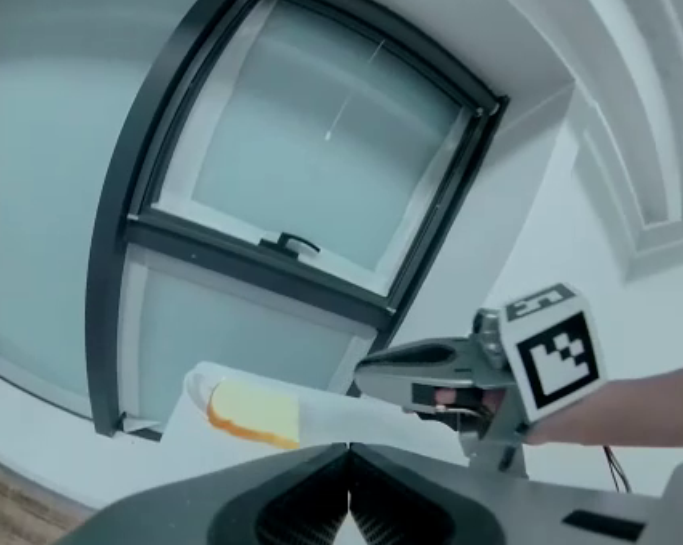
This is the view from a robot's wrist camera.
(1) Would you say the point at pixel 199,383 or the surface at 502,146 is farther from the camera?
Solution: I'd go with the surface at 502,146.
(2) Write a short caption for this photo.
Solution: Handheld gripper by a window
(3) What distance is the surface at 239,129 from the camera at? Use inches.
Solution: Close to 24.5 inches.
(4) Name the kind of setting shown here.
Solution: Indoors, beside a window
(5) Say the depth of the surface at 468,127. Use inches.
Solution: Looks like 29.2 inches.
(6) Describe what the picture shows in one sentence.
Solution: A tilted wide-angle view shows a slice of bread on a white surface near a dark-framed window, with a hand holding a gripper that has a black-and-white marker cube on it.
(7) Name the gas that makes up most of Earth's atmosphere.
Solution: Nitrogen
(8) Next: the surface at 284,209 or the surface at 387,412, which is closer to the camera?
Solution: The nearer one is the surface at 387,412.
